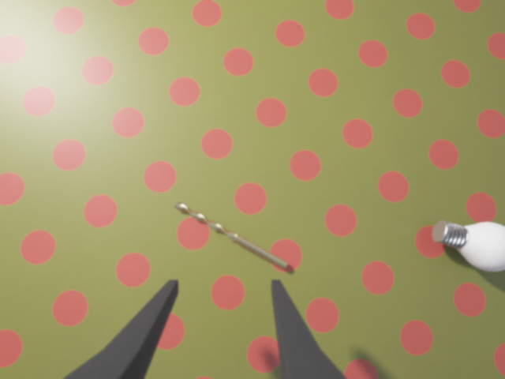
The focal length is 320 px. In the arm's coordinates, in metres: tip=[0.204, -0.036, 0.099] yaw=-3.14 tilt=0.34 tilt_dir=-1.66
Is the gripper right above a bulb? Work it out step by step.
Bulb: pixel (475, 242)
Spot straight below the gripper: (228, 274)
Gap right in the picture ~ 0.121 m
Gap up in the picture ~ 0.018 m
Picture right, in the arm's axes = (cos(yaw), sin(yaw)) = (cos(-3.14), sin(-3.14)) = (-1.000, -0.002)
Picture up, in the arm's axes = (-sin(yaw), cos(yaw)) = (0.002, -1.000)
Move = gap right * picture right + gap up * picture up = 0.121 * (-1.000, -0.002) + 0.018 * (0.002, -1.000) = (-0.121, -0.018) m
Goal = tip + move = (0.204, -0.036) + (-0.121, -0.018) = (0.083, -0.054) m
Length of the move = sqrt((-0.121)**2 + (-0.018)**2) = 0.122 m
Lined up (within 0.02 m)? 0.122 >= 0.02, so no
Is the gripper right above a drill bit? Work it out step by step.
Drill bit: pixel (234, 237)
Spot straight below the gripper: (228, 274)
Gap right in the picture ~ 0.003 m
Gap up in the picture ~ 0.020 m
Picture right, in the arm's axes = (cos(yaw), sin(yaw)) = (cos(-3.14), sin(-3.14)) = (-1.000, -0.002)
Picture up, in the arm's axes = (-sin(yaw), cos(yaw)) = (0.002, -1.000)
Move = gap right * picture right + gap up * picture up = 0.003 * (-1.000, -0.002) + 0.020 * (0.002, -1.000) = (-0.003, -0.020) m
Goal = tip + move = (0.204, -0.036) + (-0.003, -0.020) = (0.201, -0.056) m
Length of the move = sqrt((-0.003)**2 + (-0.020)**2) = 0.02022 m
Lined up (within 0.02 m)? 0.02022 >= 0.02, so no
